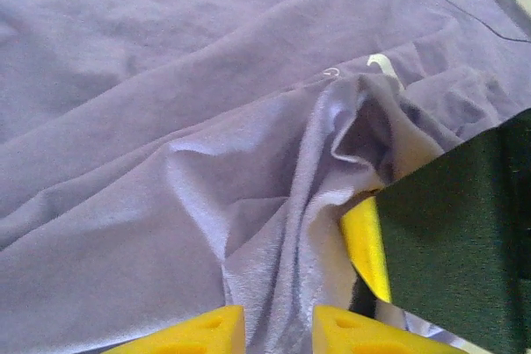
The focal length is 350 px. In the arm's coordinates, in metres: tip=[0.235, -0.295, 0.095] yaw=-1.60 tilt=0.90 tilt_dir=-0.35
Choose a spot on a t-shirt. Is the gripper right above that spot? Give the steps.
T-shirt: pixel (133, 157)
Where the gripper would land: (232, 327)
Error right in the picture ≈ -0.046 m
Error up in the picture ≈ 0.068 m
Picture right, in the arm's axes = (cos(yaw), sin(yaw)) = (cos(-1.60), sin(-1.60)) = (-0.029, -1.000)
Picture up, in the arm's axes = (-sin(yaw), cos(yaw)) = (1.000, -0.029)
Move = error right × picture right + error up × picture up = -0.046 × (-0.029, -1.000) + 0.068 × (1.000, -0.029) = (0.069, 0.044) m
Goal = tip + move = (0.235, -0.295) + (0.069, 0.044) = (0.304, -0.251) m
Distance to move = √(0.069² + 0.044²) = 0.082 m
Lined up (within 0.02 m)? 0.082 ≥ 0.02, so no
